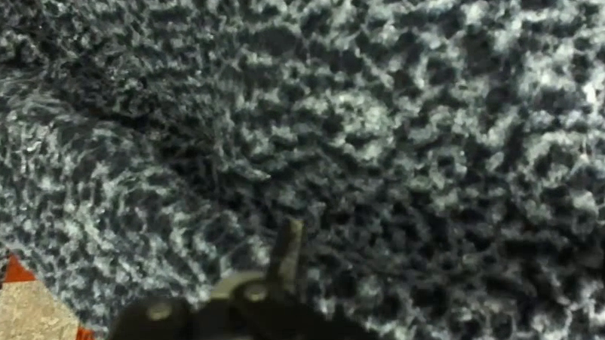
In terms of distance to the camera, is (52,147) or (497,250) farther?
(52,147)

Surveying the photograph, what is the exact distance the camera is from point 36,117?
0.270 meters

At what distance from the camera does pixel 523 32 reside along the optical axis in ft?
0.519

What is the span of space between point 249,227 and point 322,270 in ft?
0.111

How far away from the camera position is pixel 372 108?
176 mm

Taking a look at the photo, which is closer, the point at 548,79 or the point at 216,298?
the point at 216,298

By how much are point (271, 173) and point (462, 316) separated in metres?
0.091

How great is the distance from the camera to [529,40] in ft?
0.516

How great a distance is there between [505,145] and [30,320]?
1310 millimetres

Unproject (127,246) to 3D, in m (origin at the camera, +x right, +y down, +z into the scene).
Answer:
(-0.069, 0.031, 0.226)

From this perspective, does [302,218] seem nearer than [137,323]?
No

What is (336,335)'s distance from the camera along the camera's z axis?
0.308 ft

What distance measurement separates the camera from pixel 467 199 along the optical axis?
17.0 centimetres

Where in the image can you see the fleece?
[389, 82]

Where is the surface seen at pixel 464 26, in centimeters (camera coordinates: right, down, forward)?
(4.8, -4.3, 16.2)

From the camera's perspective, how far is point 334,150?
189mm

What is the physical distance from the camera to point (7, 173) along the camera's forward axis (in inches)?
10.92

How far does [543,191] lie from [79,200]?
18.5 centimetres
